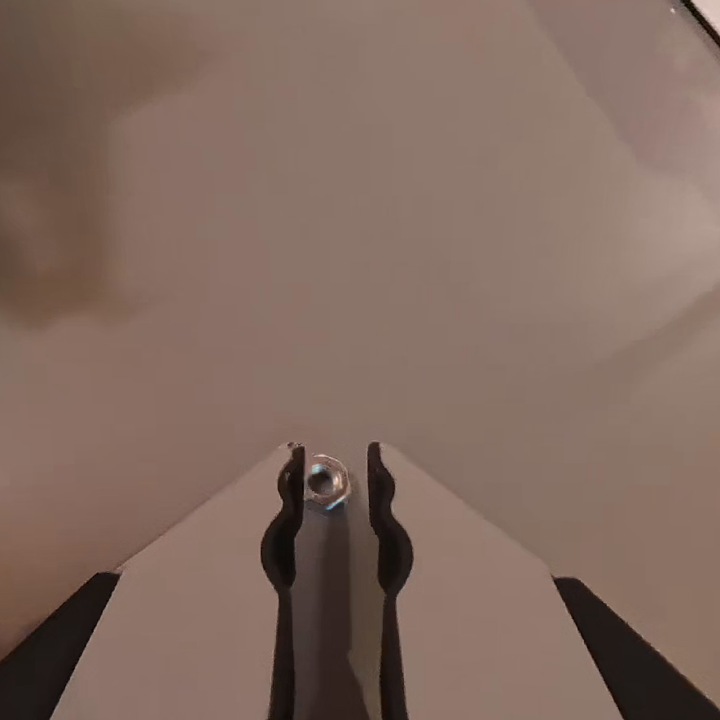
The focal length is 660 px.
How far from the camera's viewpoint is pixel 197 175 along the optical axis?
8.61 inches

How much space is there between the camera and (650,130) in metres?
0.26

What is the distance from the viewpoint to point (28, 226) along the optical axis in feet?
0.65

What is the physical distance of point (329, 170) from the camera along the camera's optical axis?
8.99 inches

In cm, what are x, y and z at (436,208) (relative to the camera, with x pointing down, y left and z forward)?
(-4.4, -2.4, 22.7)

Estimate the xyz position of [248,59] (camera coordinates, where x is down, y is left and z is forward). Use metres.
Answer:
(-0.095, 0.038, 0.248)

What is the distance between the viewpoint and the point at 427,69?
259 mm

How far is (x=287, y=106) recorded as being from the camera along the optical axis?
24.0 centimetres

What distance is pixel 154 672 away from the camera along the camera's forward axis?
2.80 inches

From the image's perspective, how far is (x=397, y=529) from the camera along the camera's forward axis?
102mm

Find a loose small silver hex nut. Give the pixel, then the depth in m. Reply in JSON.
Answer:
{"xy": [325, 485], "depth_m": 0.171}
